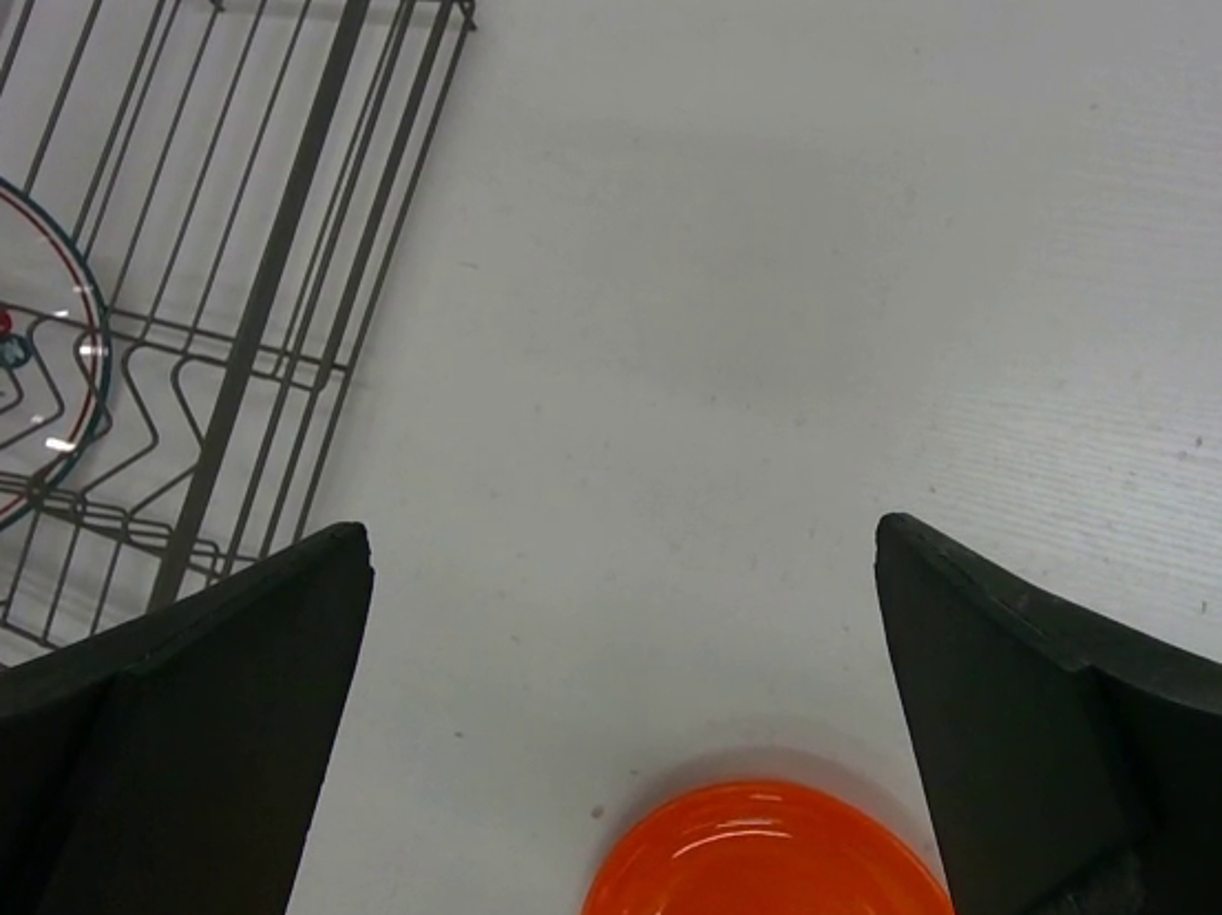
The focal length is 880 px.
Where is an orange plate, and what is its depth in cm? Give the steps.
Pixel: (743, 865)
Edge pixels: (604, 865), (922, 865)
Span in the image = 922 - 604 = 318 px
True span ≈ 11.9 cm
Distance from the camera = focal length * true span / span in the image = 880 * 11.9 / 318 = 32.9 cm
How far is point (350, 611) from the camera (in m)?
0.139
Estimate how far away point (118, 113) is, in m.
0.507
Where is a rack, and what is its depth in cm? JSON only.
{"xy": [228, 129], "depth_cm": 48.1}
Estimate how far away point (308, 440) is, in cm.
42.7
